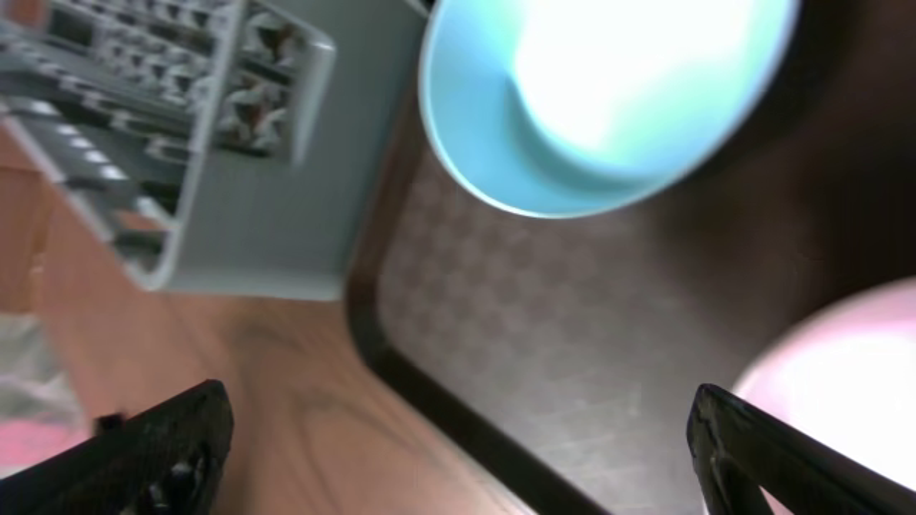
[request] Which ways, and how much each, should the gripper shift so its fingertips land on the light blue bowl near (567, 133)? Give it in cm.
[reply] In the tool frame, the light blue bowl is offset from the fingertips by 4.7 centimetres to the right, 3.7 centimetres up and 12.6 centimetres forward.
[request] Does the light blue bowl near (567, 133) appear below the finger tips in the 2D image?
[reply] No.
